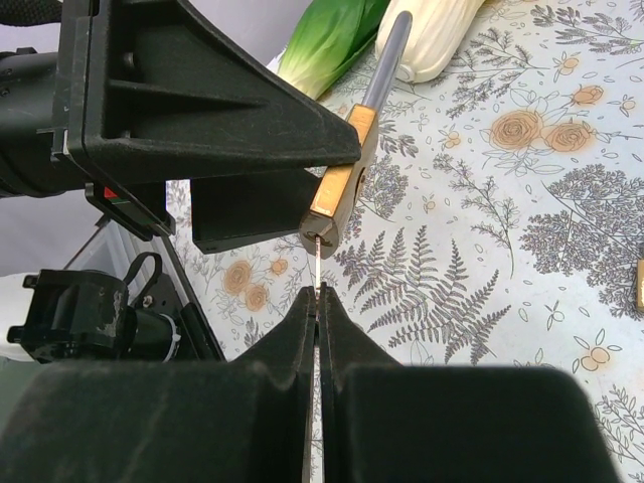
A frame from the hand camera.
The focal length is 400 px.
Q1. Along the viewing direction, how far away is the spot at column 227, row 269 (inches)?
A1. About 17.5 inches.

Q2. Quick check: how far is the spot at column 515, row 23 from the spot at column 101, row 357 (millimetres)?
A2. About 488 millimetres.

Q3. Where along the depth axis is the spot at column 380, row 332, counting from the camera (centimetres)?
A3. About 31.8 centimetres.

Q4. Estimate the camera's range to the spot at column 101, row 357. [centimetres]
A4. About 34.3 centimetres.

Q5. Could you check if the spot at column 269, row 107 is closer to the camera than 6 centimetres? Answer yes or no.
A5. No.

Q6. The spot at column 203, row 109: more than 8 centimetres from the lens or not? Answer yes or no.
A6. Yes.

